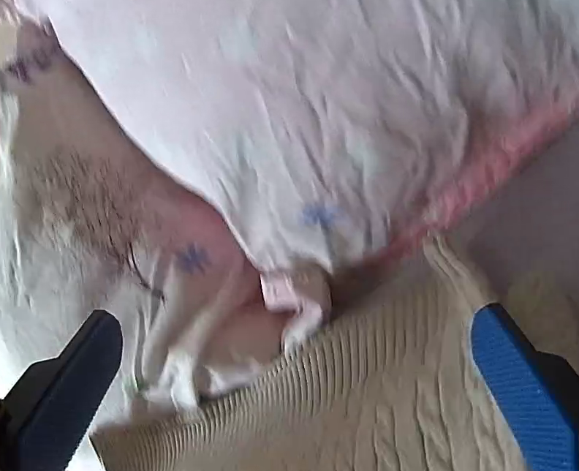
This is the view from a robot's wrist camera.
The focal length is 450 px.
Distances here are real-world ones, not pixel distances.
point-to-point distance the point at (448,232)–the point at (496,61)	11.1 centimeters
camera proximity the point at (47,126) vs the point at (448,232)	the point at (448,232)
spatial distance the point at (278,272) to the point at (385,289)	7.4 centimeters
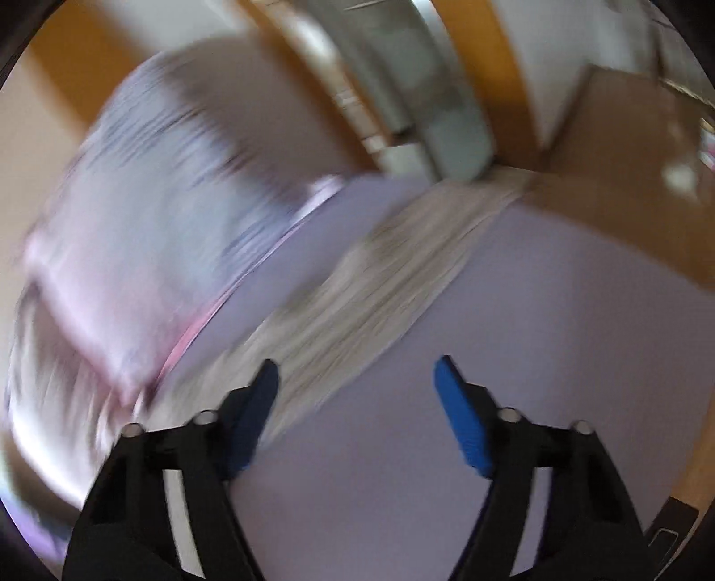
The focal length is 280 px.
point-to-point distance the point at (321,80)–the point at (378,513)	65.1 centimeters
camera proximity the point at (198,158) vs the point at (507,178)	the point at (198,158)
spatial distance the point at (507,178) to the point at (544,431)	165.4 centimeters
